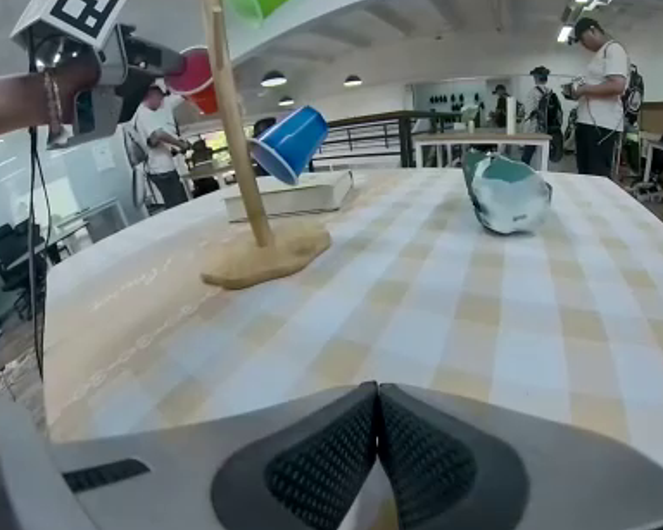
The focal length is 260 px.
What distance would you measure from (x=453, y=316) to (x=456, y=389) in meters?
0.06

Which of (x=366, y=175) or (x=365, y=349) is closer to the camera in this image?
(x=365, y=349)

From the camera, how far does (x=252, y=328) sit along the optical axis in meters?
0.20

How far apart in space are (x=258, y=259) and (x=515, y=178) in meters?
0.28

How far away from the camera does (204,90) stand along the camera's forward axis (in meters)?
0.27

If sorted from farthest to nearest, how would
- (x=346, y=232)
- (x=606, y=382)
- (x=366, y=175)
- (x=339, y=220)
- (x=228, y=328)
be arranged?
(x=366, y=175), (x=339, y=220), (x=346, y=232), (x=228, y=328), (x=606, y=382)

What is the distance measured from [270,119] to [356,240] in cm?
283.8

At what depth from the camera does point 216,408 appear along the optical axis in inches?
5.42

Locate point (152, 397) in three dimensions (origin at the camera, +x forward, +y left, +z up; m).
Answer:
(0.151, 0.120, -0.087)

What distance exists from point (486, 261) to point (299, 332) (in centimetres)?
17.0

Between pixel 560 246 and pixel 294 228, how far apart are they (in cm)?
32.4

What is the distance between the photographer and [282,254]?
0.28 meters

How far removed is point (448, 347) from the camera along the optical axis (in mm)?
140

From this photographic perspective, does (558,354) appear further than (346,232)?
No

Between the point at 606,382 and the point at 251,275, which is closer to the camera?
the point at 606,382

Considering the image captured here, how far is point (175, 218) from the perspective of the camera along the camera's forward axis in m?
0.65

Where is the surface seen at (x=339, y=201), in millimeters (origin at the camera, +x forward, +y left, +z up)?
(438, -12, 108)

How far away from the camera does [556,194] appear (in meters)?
0.33

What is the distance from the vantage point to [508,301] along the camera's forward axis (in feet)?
0.52

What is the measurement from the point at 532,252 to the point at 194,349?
302 millimetres

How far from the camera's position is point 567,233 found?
0.22 metres

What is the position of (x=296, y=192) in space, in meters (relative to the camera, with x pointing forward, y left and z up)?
(0.429, 0.061, 0.120)

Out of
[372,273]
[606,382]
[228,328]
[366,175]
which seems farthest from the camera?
[366,175]
